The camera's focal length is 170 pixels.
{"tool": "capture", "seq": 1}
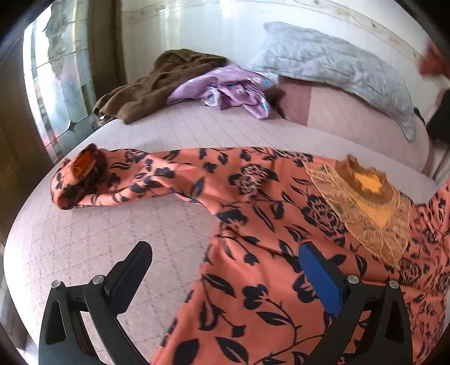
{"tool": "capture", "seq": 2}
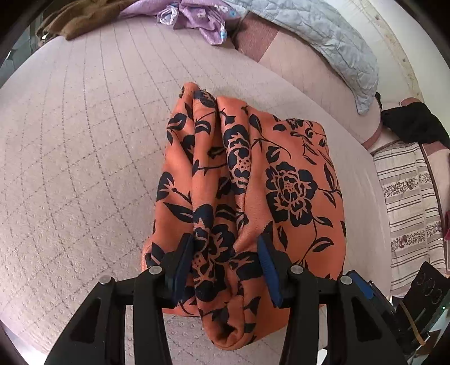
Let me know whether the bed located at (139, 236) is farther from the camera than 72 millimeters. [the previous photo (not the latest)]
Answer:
Yes
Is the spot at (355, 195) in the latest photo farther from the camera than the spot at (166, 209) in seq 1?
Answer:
Yes
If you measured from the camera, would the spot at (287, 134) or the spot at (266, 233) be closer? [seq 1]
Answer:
spot at (266, 233)
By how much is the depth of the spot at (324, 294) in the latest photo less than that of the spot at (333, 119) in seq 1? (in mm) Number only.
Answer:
357
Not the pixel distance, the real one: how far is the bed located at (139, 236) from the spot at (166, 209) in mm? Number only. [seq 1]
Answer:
48
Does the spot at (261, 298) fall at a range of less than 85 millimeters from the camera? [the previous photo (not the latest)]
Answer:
No
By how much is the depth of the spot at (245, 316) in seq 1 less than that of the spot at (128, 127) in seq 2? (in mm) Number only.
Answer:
41
